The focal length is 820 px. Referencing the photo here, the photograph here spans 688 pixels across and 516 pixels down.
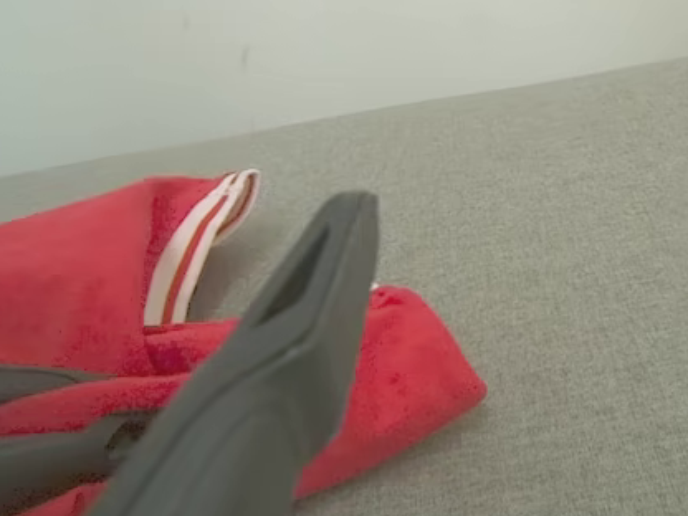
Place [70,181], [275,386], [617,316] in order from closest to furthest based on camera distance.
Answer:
1. [275,386]
2. [617,316]
3. [70,181]

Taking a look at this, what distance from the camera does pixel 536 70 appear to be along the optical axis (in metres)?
0.643

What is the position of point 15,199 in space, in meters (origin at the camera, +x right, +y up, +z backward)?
(-0.168, 0.033, -0.487)

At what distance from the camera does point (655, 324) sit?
0.919 ft

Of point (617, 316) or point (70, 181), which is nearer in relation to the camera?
point (617, 316)

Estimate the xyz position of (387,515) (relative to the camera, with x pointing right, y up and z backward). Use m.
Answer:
(0.014, -0.075, -0.250)

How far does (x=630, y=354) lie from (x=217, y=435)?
0.222 metres

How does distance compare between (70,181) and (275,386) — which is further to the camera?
(70,181)

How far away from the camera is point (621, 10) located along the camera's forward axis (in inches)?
24.03

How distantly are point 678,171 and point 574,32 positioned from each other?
0.303m

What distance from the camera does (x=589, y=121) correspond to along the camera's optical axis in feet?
1.385

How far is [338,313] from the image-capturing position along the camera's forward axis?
9.7cm

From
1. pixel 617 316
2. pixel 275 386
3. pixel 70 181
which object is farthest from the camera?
pixel 70 181

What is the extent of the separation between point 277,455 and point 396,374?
17.1 cm

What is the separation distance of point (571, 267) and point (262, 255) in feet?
0.443

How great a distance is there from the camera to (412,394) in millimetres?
253

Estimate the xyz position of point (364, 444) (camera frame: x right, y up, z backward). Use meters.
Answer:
(0.007, -0.054, -0.250)

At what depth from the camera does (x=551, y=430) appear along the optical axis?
257 millimetres

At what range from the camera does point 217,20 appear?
25.72 inches

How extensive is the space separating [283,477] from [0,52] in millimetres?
670

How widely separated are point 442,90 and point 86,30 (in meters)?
0.268

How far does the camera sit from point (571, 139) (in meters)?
0.408
